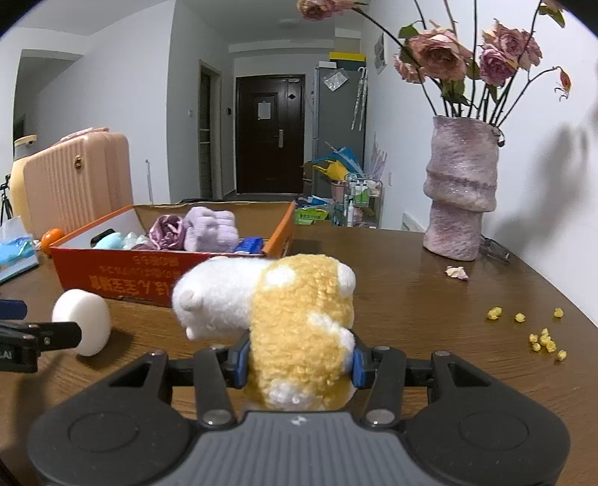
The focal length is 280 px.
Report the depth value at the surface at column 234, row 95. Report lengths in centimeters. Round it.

It's about 399 cm away.

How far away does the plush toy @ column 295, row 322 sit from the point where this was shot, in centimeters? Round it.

The camera is 11 cm from the plush toy @ column 295, row 322.

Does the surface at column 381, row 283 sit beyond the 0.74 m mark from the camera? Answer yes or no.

No.

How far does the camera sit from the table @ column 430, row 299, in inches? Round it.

Estimated at 12 in.

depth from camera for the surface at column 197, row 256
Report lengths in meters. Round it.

It's roughly 0.25 m from the lens.

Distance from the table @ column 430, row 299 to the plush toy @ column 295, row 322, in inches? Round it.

Roughly 10 in in a straight line.

